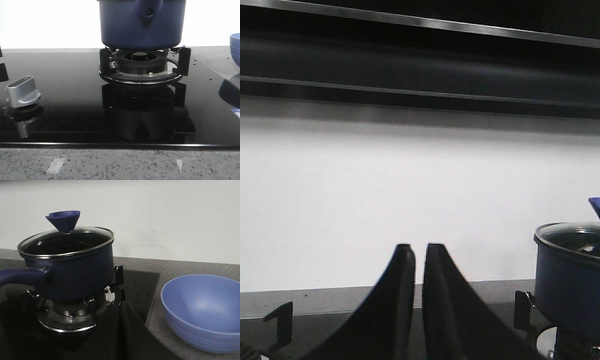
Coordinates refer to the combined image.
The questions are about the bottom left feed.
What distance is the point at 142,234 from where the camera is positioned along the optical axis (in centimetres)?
58.7

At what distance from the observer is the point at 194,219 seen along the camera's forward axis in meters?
0.525

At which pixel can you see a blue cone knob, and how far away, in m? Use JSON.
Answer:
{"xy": [63, 220], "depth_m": 0.307}

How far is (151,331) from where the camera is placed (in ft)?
1.071

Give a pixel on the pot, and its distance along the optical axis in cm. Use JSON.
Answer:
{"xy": [76, 270], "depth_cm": 29.1}

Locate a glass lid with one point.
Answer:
(65, 240)

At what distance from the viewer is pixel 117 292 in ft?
1.372

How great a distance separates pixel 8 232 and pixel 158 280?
62.9 cm

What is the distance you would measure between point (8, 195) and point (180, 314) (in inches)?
27.40

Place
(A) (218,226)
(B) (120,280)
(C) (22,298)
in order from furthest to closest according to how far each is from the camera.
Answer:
(A) (218,226) > (B) (120,280) > (C) (22,298)

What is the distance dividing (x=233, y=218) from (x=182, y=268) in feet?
0.611

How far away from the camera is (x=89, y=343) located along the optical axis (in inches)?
2.80

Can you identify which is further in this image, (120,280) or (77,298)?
(120,280)

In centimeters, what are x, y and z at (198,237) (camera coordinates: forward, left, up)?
(54.3, -22.6, 8.4)

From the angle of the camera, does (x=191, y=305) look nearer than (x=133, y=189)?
Yes

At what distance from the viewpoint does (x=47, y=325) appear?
13.36 inches

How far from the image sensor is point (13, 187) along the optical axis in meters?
0.641

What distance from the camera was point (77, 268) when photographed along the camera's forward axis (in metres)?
0.290

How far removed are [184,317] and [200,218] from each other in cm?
31.0

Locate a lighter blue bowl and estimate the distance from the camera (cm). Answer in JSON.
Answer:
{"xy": [202, 311], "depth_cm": 34.4}

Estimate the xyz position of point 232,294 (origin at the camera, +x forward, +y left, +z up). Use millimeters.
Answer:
(322, -192, -50)
